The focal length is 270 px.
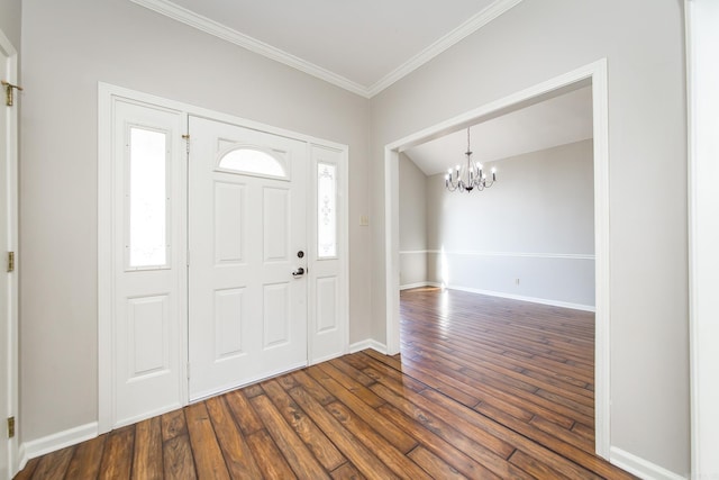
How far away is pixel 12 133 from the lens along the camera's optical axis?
146cm

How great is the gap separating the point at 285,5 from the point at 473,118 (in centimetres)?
166

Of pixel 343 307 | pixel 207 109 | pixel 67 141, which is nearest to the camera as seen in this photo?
pixel 67 141

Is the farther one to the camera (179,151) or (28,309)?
(179,151)

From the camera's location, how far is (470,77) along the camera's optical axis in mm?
2201

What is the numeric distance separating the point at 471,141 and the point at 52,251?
6180 mm

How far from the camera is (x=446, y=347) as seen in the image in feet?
10.3

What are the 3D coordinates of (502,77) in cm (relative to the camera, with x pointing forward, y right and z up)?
(199, 104, 119)

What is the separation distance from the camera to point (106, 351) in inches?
70.0

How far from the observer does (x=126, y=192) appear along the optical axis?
186 cm

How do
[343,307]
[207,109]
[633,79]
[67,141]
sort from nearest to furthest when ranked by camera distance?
[633,79]
[67,141]
[207,109]
[343,307]

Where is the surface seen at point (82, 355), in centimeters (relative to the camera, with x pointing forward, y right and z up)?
(172, -175, -73)

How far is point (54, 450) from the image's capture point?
1.62 metres

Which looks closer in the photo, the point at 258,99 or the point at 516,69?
the point at 516,69

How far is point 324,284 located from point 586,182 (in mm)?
4989

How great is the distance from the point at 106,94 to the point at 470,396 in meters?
3.37

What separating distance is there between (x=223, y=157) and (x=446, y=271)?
19.8ft

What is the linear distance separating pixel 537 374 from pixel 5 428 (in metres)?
3.58

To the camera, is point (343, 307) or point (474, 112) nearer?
point (474, 112)

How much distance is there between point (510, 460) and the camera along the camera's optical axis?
1508 millimetres

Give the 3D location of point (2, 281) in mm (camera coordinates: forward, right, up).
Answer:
(1379, -1804, -210)

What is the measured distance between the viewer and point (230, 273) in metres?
2.27

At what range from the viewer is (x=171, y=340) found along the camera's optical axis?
2.01 m
